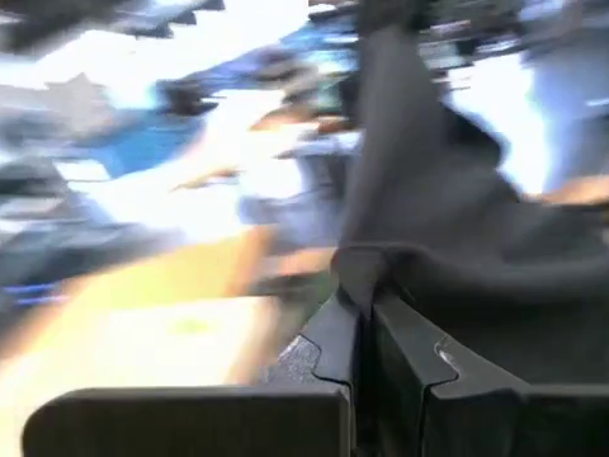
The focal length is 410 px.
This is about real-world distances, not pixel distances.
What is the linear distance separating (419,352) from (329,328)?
0.02 meters

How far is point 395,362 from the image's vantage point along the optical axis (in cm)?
7.3

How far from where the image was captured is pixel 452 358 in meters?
0.07

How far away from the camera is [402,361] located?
69 millimetres

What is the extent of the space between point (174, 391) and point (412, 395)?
1.64 inches

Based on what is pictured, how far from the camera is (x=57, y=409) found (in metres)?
0.04

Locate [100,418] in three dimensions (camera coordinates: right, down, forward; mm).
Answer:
(-18, 17, 37)

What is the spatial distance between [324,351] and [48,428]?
0.04 metres

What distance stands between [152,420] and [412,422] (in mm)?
44

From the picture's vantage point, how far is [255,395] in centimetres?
3.6

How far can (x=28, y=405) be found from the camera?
0.61m

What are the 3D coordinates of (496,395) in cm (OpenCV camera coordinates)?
(1.9, 1.6, 3.9)

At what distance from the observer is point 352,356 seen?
0.07 m

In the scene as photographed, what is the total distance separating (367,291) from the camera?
0.10 m

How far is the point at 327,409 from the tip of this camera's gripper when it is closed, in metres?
0.07

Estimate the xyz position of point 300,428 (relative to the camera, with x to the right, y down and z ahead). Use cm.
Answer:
(0.0, 1.8, 3.6)

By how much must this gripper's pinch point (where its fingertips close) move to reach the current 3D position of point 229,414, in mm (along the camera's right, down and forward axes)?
(-21, -4, -73)

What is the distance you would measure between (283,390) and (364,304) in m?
0.06

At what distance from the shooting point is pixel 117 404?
36 millimetres
